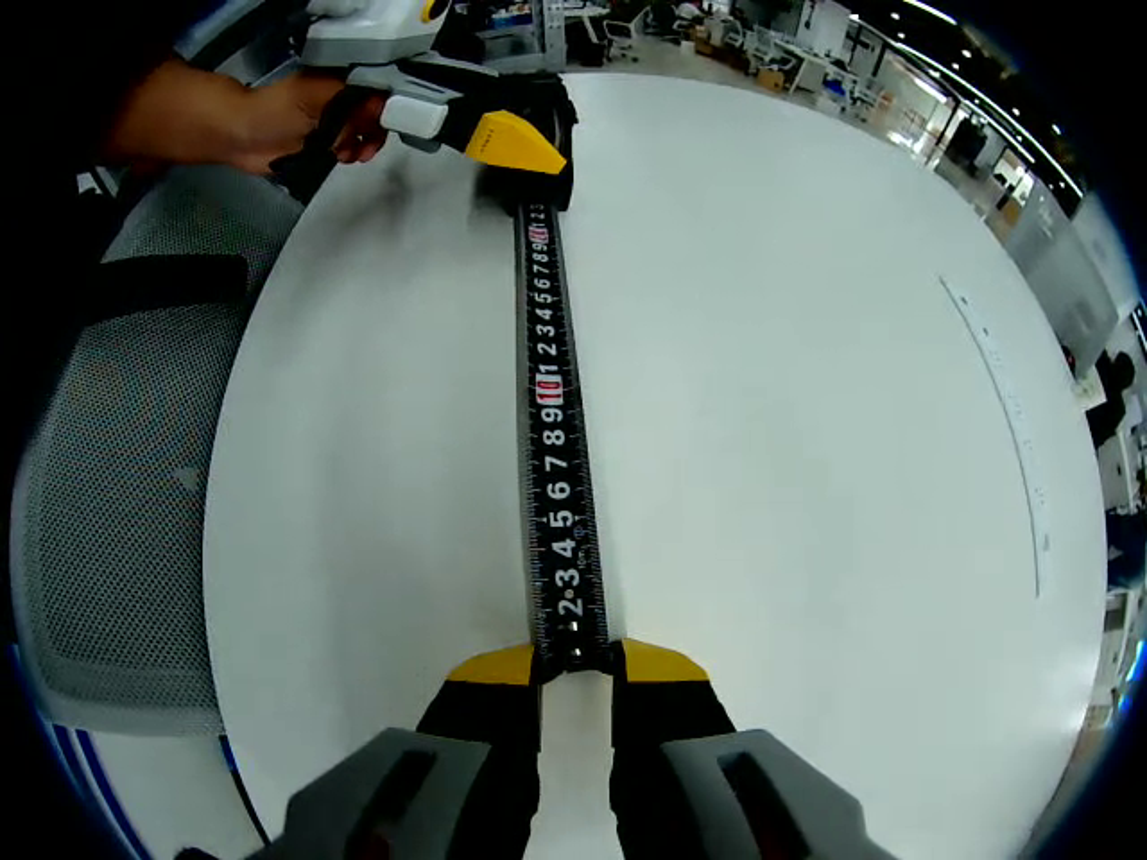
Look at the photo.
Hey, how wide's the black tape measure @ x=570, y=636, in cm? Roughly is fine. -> 2 cm
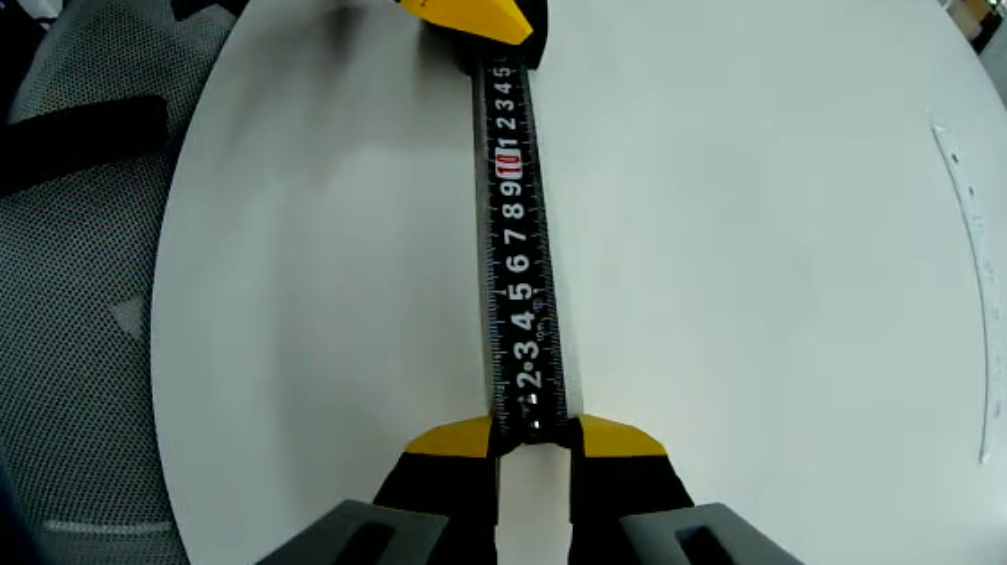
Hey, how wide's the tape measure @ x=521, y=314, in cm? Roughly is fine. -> 2 cm
